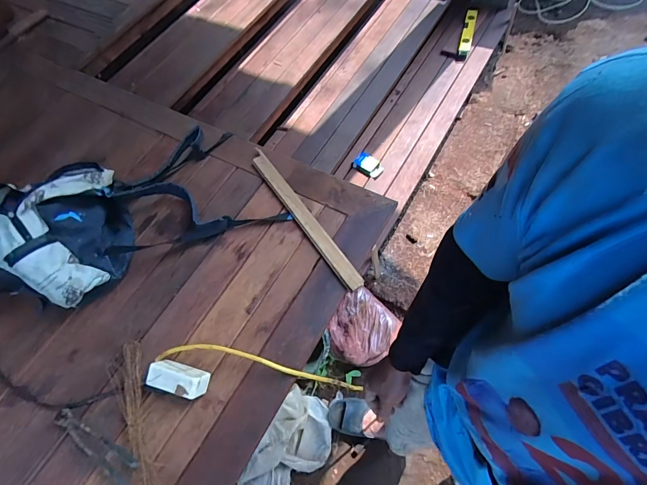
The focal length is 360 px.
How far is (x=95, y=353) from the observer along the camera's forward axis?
0.76 metres

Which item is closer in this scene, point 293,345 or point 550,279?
point 550,279

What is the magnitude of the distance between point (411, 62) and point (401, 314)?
111.2 cm

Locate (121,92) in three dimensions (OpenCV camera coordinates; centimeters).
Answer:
(-60.7, -44.9, 107.5)

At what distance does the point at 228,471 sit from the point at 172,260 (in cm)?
45.2

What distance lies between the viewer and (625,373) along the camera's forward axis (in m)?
0.20

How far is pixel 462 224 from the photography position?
1.300 feet

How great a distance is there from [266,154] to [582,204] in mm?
811

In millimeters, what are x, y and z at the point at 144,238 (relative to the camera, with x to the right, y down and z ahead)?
(-422, -9, 846)

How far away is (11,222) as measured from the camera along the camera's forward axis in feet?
2.28

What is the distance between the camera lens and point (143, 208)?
903 mm

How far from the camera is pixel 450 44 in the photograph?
1589 millimetres

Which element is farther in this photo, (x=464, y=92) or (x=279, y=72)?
(x=464, y=92)

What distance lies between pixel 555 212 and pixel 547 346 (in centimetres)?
8.7

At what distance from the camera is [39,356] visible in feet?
2.50

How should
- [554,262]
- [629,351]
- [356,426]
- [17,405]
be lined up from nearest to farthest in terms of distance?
[629,351] < [554,262] < [17,405] < [356,426]

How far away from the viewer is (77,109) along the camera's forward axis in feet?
3.49

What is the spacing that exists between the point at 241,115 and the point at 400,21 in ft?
2.77

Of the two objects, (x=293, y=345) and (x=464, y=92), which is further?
(x=464, y=92)

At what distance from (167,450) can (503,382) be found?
0.61m

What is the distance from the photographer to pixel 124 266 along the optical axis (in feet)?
2.63

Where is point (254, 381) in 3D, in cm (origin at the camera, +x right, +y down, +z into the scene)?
(-13.6, 27.3, 70.7)

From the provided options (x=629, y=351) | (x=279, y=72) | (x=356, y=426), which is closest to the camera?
(x=629, y=351)
